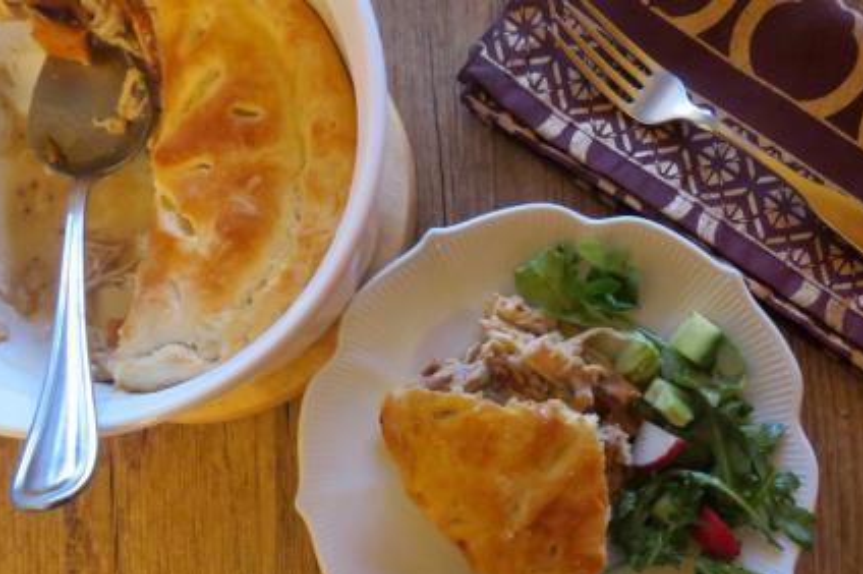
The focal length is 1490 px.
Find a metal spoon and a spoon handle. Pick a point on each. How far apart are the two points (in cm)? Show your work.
Metal spoon: at (70, 349), depth: about 59.6 cm
Spoon handle: at (62, 387), depth: about 58.8 cm
Gap across the image: about 1.6 cm
Depth gap = 59.6 - 58.8 = 0.8 cm
Straight-line distance = sqrt(gap across the image^2 + depth gap^2) = sqrt(1.6^2 + 0.8^2) = 1.8 cm
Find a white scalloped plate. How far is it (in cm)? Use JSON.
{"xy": [432, 572], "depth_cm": 67.3}
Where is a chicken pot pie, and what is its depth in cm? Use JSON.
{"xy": [520, 450], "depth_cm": 64.1}
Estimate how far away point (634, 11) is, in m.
0.701
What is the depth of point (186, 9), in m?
0.634
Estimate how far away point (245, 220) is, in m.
0.614
